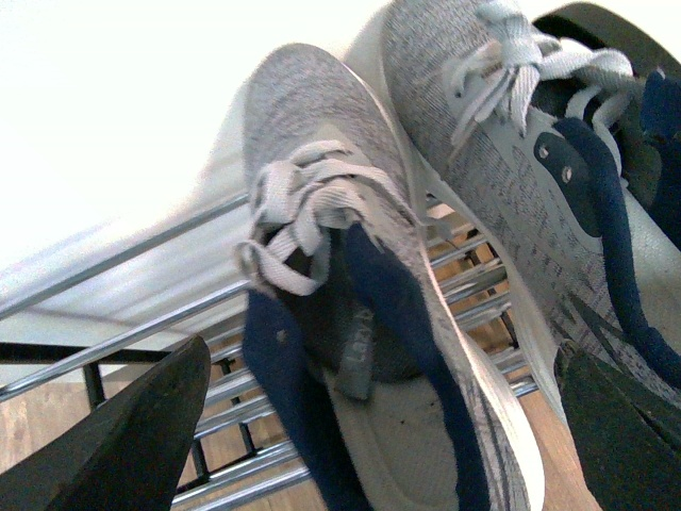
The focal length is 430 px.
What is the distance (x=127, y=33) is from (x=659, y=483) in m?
0.234

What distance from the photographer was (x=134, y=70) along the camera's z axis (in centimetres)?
20.4

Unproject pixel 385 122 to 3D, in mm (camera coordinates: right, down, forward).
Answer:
(24, -70, 217)

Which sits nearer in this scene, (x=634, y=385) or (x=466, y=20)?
(x=634, y=385)

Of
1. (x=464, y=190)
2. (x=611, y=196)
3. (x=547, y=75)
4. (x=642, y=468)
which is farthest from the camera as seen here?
(x=464, y=190)

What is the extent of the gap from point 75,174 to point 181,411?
8.32 inches

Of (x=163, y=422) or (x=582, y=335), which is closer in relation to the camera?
(x=163, y=422)

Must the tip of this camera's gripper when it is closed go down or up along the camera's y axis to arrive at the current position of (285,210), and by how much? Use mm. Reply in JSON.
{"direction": "up", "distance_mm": 40}

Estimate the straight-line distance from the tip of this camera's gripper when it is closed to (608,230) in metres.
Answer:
0.086

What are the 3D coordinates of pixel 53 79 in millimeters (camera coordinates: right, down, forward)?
(-132, -84, 194)

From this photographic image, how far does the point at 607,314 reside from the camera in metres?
0.139

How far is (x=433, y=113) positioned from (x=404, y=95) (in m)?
0.026

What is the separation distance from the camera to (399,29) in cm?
22.6

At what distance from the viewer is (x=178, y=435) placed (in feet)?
0.281

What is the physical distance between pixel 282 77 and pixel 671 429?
0.211m

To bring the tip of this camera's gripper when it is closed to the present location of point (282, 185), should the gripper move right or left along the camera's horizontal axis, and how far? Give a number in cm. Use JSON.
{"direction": "left", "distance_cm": 3.0}

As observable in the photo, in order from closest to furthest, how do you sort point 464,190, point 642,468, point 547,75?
point 642,468
point 547,75
point 464,190

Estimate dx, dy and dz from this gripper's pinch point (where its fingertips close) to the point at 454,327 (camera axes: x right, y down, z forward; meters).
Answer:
(0.030, 0.001, 0.041)

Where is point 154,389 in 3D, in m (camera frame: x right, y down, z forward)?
(-0.035, 0.024, 0.079)

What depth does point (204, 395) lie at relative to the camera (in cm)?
9.8

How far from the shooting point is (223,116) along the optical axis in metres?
0.248

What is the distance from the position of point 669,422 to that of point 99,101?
0.818 ft

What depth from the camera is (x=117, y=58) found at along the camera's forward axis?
19.6 centimetres

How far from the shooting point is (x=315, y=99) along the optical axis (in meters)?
0.205

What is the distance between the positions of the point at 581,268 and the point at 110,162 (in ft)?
0.803

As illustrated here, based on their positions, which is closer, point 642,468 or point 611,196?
point 642,468

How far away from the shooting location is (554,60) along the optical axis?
0.161m
